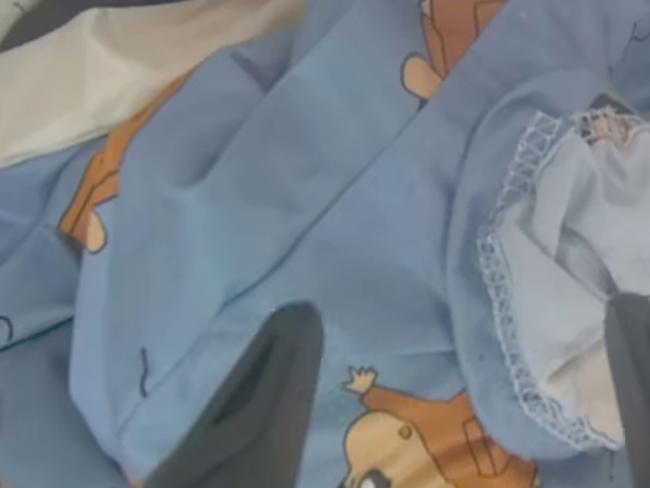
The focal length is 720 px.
viewer distance to the surface at 535,371 - 13.4 centimeters
the clothes located at 310,161 distance to camera - 13.8 centimeters
the surface at 450,459 depth - 14.8 centimeters
